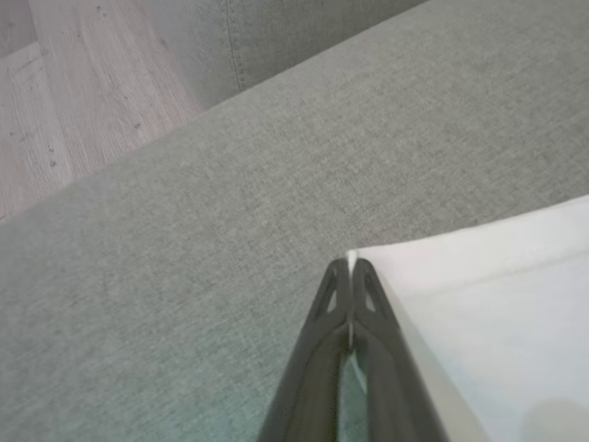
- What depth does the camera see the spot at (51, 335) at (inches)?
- Approx. 4.9 inches
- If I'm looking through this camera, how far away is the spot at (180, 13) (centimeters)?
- Approx. 28.7 centimeters
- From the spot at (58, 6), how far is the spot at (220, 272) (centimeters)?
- Approx. 97.6 centimeters
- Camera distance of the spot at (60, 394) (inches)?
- Approx. 4.5 inches
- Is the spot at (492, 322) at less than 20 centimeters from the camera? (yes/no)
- Yes
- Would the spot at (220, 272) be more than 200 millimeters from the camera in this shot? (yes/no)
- No
